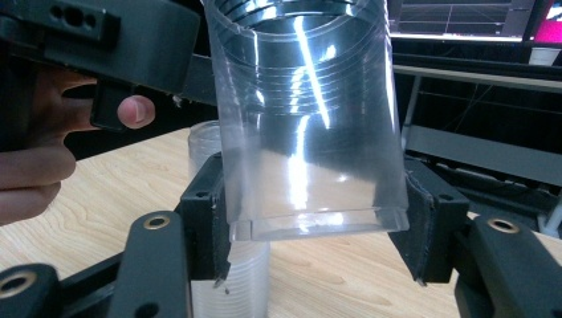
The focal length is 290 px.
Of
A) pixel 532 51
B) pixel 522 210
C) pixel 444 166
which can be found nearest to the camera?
pixel 532 51

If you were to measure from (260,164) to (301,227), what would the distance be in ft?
0.060

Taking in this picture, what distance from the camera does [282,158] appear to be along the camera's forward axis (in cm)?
7.2

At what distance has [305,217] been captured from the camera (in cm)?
7.0

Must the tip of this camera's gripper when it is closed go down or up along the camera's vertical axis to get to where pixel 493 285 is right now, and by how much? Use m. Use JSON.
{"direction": "down", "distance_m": 0.018}

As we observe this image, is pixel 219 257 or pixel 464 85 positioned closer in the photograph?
pixel 219 257

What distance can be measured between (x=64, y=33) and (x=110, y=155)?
22.43 inches

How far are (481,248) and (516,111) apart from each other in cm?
201.8

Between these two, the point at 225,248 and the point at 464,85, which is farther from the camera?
the point at 464,85

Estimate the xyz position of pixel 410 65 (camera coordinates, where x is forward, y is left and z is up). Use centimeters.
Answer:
(103.9, -47.0, 33.7)

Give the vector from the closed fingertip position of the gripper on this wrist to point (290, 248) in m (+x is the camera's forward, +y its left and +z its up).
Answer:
(0.247, -0.004, -0.106)

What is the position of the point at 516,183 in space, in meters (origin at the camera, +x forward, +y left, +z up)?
(1.835, -1.513, -0.160)

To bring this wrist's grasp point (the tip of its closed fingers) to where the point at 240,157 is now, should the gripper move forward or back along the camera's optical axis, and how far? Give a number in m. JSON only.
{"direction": "back", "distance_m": 0.037}

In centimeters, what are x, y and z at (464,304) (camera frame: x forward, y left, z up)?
(6.8, -4.3, -3.4)

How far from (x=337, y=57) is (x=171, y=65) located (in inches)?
1.69

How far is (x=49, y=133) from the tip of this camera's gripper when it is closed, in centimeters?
13.4

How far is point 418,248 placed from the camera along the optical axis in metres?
0.080

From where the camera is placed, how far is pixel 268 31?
2.85 inches

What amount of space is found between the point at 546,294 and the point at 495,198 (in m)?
2.053

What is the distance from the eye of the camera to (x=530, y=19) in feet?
3.824

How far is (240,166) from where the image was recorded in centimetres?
7.5

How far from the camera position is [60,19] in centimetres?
7.7

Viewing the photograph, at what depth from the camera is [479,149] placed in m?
1.477

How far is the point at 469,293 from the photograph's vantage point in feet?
0.222

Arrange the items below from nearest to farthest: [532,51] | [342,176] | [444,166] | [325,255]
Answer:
[342,176] → [325,255] → [532,51] → [444,166]

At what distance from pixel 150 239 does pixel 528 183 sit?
92.10 inches

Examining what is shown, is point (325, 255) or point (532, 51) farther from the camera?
point (532, 51)
